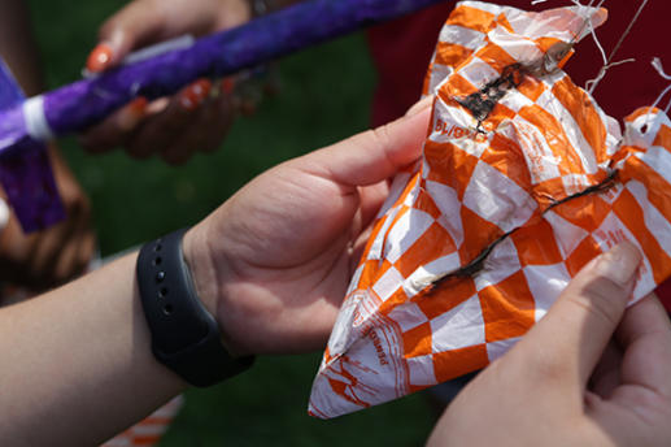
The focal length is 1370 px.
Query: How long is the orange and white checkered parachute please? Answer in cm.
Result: 20.6 centimeters
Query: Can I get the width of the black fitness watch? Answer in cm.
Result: 2.6 centimeters
